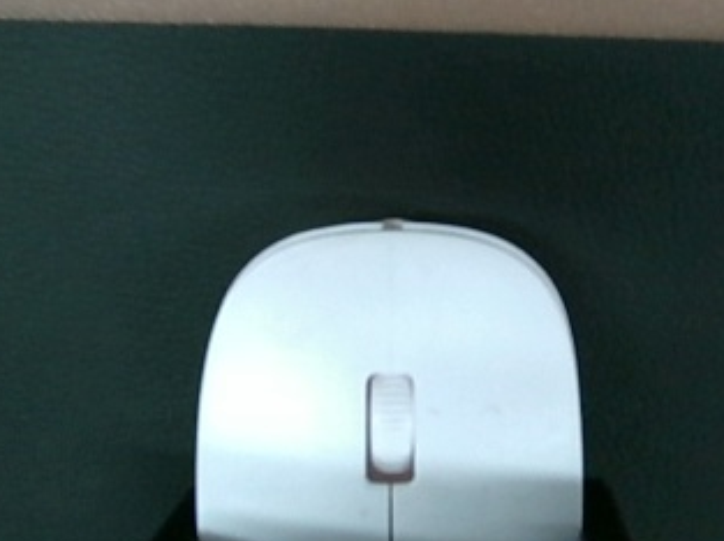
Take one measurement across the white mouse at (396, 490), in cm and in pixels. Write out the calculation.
True span ≈ 6.0 cm
Edge pixels: (197, 490), (581, 490)
Span in pixels = 581 - 197 = 384 px
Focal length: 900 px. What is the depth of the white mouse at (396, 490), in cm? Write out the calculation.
Distance = focal length * true span / span in pixels = 900 * 6.0 / 384 = 14.1 cm
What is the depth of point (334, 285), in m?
0.14
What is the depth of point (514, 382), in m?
0.14
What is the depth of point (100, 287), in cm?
15.6
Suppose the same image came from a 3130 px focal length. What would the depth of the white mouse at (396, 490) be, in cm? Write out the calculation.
Distance = focal length * true span / span in pixels = 3130 * 6.0 / 384 = 48.9 cm
